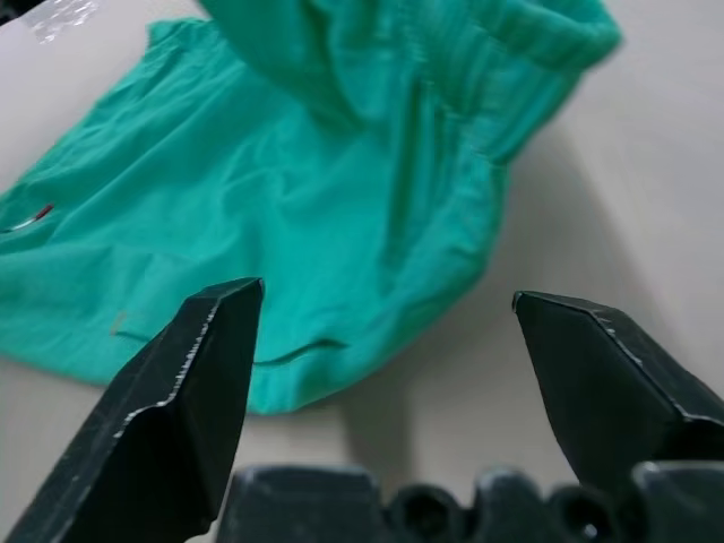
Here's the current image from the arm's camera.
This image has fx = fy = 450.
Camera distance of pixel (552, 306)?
~8.5 cm
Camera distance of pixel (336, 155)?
~19.3 cm
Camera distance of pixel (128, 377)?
~6.1 cm
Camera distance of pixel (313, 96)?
~18.7 cm
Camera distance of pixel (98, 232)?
~22.6 cm
